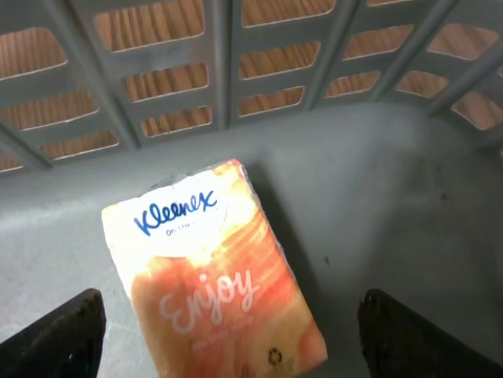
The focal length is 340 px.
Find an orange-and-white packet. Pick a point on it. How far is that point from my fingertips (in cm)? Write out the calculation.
Where the fingertips would meet: pixel (226, 310), depth ≈ 9.5 cm
Orange-and-white packet: pixel (223, 314), depth ≈ 10.1 cm
Forward = object depth - fingertip depth = 10.1 - 9.5 = 0.6 cm
Right of the fingertips ≈ -0.1 cm
Down from the fingertips ≈ 0.3 cm
Straight-line distance = sqrt(forward^2 + right^2 + down^2) = sqrt(0.6^2 + (-0.1)^2 + 0.3^2) = 0.7 cm
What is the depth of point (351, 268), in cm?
14.2
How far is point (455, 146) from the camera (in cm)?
14.9
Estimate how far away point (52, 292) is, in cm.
13.4
